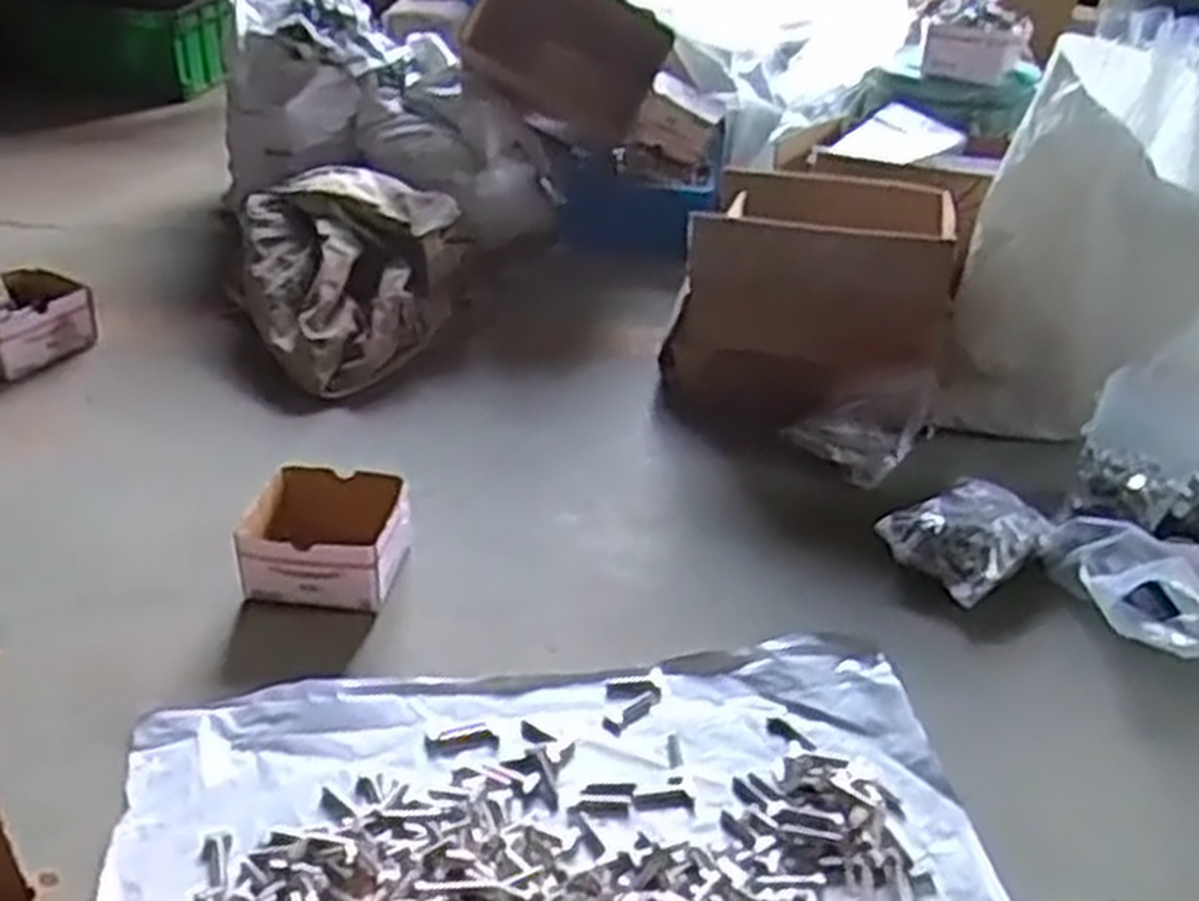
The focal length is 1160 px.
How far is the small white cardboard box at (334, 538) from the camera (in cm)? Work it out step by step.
Endpoints: (233, 538), (411, 538)
Physical size: about 19.0 cm
Size in the image = 411 - 233 = 178 px
Depth = focal length * physical size / size in the image = 1160 * 19.0 / 178 = 123.8 cm
